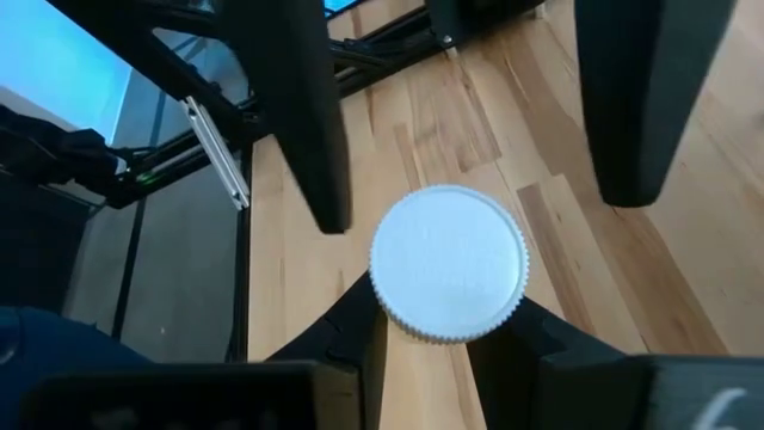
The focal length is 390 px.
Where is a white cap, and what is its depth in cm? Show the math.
Location: (449, 251)
Edge pixels: (370, 263), (528, 263)
Apparent span = 528 - 370 = 158 px
Real span ≈ 2.8 cm
Distance from the camera = focal length × real span / apparent span = 390 × 2.8 / 158 = 6.9 cm
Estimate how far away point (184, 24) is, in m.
0.399
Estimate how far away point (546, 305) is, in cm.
30.9
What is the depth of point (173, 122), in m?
2.390
